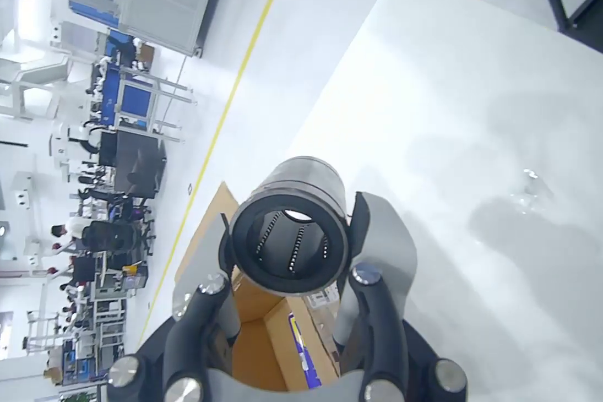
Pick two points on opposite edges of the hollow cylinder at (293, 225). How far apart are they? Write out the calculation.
True span ≈ 4.5 cm
Opposite edges: (231, 230), (346, 222)
Span in the image = √((346 − 231)² + (230 − 222)²) = 115 px
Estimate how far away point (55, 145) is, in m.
3.396
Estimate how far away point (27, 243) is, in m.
5.099
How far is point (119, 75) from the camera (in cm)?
275.3
